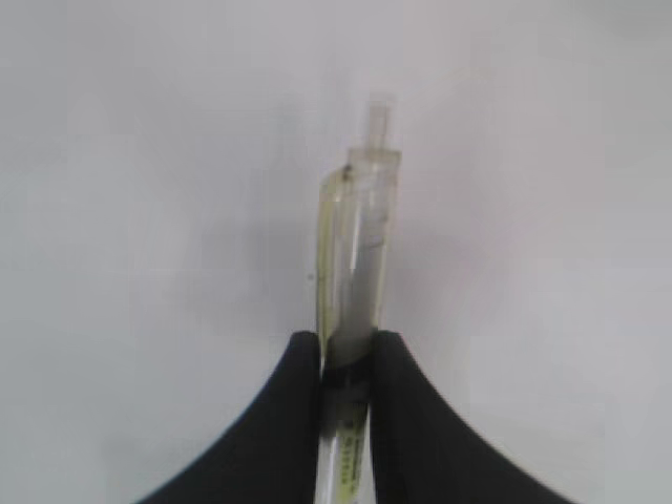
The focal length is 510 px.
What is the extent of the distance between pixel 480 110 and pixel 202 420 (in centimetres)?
11.1

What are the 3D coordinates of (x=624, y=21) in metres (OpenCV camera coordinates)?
(0.070, -0.052, 0.127)

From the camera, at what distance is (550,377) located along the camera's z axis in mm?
148

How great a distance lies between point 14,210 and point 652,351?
17.5cm

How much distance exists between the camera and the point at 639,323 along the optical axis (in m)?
0.146

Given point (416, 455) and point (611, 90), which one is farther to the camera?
point (611, 90)

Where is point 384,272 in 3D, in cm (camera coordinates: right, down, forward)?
(1.3, 1.0, 13.6)

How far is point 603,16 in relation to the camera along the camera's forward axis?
12.7 cm

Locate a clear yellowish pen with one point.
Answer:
[359, 253]

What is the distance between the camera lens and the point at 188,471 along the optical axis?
6.8 cm

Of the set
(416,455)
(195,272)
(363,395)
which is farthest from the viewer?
(195,272)

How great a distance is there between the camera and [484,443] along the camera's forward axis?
0.249 feet

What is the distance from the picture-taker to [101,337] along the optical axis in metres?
0.136

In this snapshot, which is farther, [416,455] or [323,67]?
[323,67]

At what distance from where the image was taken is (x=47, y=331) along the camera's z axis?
13.5cm

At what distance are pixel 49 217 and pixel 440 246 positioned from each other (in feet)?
0.325

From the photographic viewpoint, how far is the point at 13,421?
14.0 centimetres

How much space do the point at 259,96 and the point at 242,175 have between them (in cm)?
2.0
